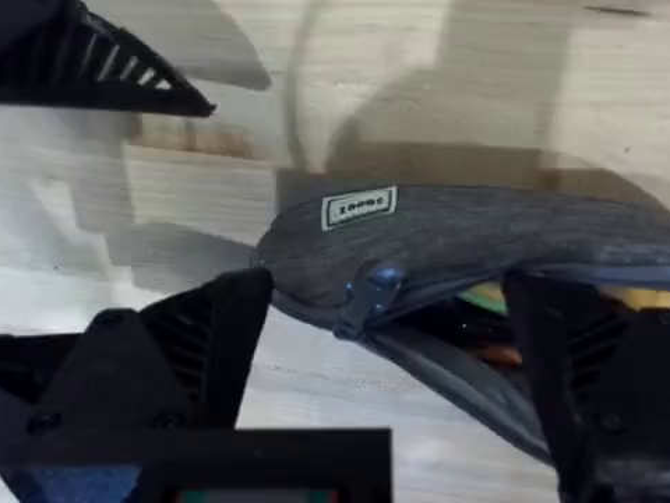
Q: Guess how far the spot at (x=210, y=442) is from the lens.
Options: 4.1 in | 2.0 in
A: 4.1 in
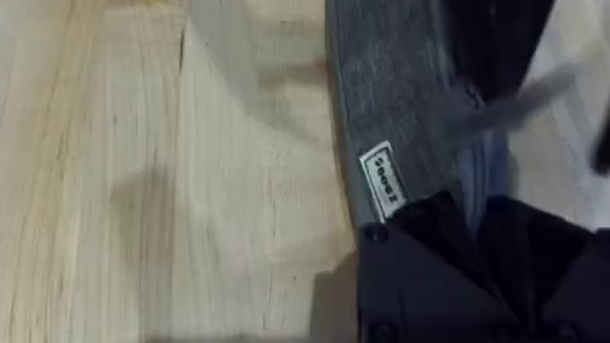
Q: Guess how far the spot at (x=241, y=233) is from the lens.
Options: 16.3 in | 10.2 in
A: 10.2 in
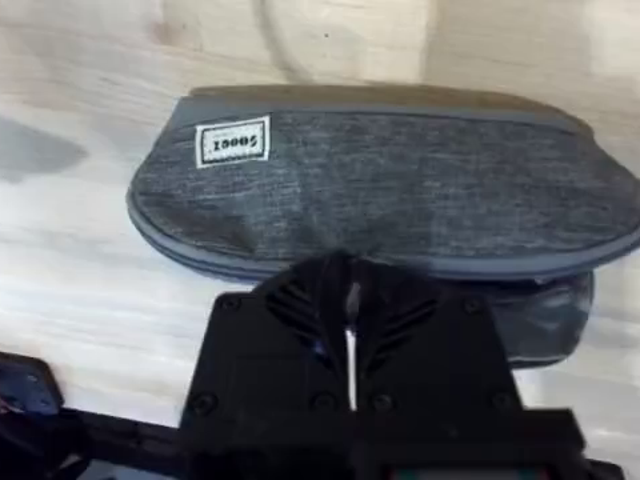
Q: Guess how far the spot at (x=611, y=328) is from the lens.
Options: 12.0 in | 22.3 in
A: 12.0 in
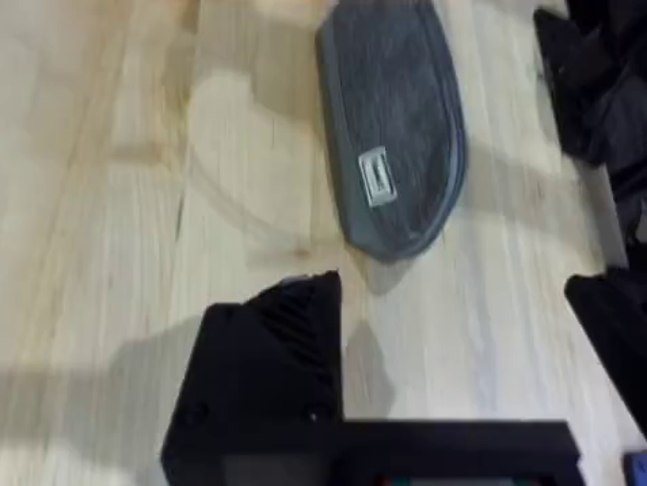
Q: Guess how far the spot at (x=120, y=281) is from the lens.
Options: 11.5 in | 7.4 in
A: 11.5 in
